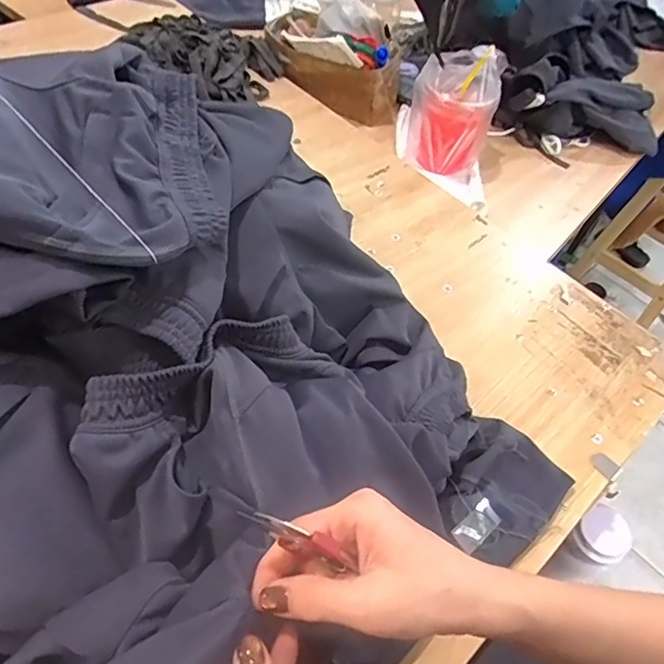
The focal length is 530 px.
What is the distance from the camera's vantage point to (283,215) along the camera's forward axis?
1.480 feet

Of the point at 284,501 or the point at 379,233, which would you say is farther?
the point at 379,233

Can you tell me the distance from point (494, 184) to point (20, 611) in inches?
31.97

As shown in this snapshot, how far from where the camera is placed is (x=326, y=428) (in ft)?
1.221

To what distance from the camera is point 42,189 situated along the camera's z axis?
330 mm

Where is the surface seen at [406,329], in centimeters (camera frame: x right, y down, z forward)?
(7.7, -0.2, 54.1)

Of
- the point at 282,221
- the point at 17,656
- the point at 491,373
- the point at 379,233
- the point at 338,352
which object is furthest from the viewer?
the point at 379,233

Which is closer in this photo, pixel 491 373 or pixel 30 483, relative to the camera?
pixel 30 483

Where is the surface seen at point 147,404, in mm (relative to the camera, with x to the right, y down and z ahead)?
(-119, 47, 341)

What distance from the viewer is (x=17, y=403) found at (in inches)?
13.04

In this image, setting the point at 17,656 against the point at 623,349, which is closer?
the point at 17,656

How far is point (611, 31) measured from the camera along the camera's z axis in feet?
3.792

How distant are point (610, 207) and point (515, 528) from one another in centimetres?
129.4

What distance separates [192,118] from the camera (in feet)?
1.464

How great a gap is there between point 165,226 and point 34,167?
89 mm

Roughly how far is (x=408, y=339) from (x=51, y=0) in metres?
1.057

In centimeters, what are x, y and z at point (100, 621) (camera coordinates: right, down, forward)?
(-13.0, 16.2, 29.4)

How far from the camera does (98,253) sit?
1.050 ft

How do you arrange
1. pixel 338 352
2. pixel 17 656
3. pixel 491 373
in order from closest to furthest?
pixel 17 656, pixel 338 352, pixel 491 373

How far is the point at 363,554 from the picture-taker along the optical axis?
0.880 feet

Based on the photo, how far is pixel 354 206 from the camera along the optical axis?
75.1 centimetres

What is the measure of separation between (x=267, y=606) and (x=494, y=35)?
1120mm

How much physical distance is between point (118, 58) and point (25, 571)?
38.4 cm
